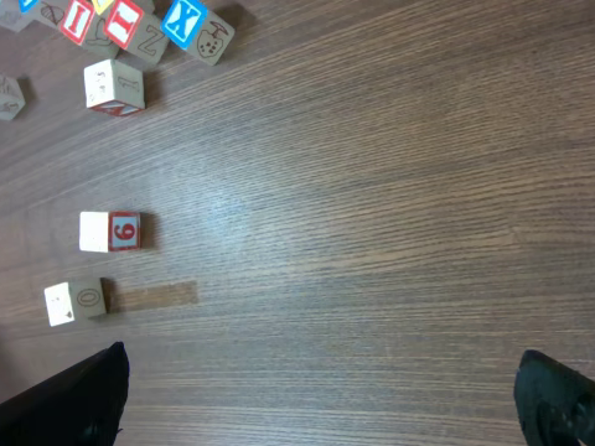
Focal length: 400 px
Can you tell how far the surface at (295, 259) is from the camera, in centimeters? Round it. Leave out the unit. 26
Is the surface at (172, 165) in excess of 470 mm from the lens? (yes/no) no
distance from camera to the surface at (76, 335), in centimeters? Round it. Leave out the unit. 36
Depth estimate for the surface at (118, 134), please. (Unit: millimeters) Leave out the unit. 332
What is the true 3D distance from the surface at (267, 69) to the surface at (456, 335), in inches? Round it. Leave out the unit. 8
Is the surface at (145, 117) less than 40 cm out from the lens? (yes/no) yes
